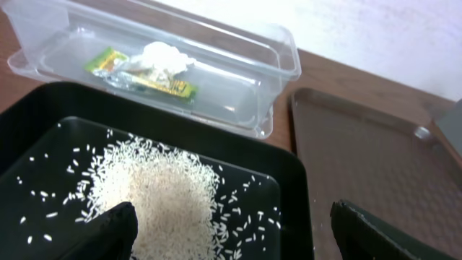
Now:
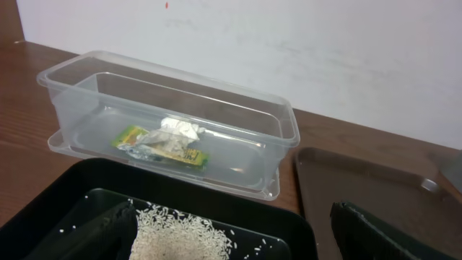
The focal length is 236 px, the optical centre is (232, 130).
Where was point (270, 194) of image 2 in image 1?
[262, 133]
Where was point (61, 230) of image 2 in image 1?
[31, 158]
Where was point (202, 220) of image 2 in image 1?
[189, 155]
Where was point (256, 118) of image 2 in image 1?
[252, 50]
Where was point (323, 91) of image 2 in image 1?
[327, 28]
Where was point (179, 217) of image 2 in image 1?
[164, 151]
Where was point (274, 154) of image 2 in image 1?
[271, 88]
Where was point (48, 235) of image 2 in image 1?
[14, 164]
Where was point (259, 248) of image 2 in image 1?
[248, 184]
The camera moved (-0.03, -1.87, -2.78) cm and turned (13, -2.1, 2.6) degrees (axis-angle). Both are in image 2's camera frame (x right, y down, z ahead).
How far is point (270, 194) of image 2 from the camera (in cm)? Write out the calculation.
Match in image 1: (262, 133)
Lens distortion: small
With the camera's turn undone = (262, 133) rotated by (-13, 2.1, -2.6) degrees = (273, 186)
Shift in y = 186 - 194 = -8 px, too small to triangulate
Depth ≈ 33.7 cm
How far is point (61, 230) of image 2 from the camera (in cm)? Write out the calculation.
Match in image 1: (31, 158)
Lens distortion: small
With the camera's turn undone = (31, 158) rotated by (-13, 2.1, -2.6) degrees = (37, 222)
Shift in x = 37 - 61 = -24 px
Pixels from centre = 37 - 232 = -195 px
Depth = (focal length · move right - pixels from centre · move ahead) / shift = (236 · (-0.03) - (-195) · (-2.78)) / (-24) = (-7.08 - 542.1) / (-24) = -549.18 / (-24) = 22.9 cm
